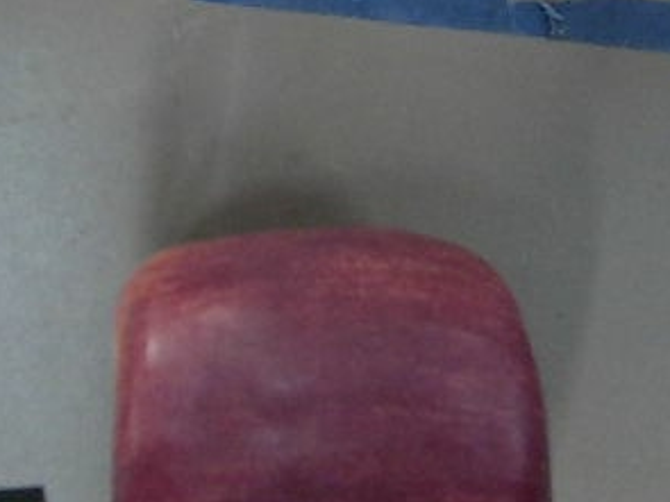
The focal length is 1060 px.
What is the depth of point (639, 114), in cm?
20.9
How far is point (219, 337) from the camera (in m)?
0.15
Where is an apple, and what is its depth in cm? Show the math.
Position in the image: (332, 494)
Opposite edges: (116, 449), (546, 449)
Apparent span = 546 − 116 = 430 px
Actual span ≈ 6.0 cm
Depth = focal length × actual span / apparent span = 1060 × 6.0 / 430 = 14.8 cm
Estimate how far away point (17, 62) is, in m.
0.20
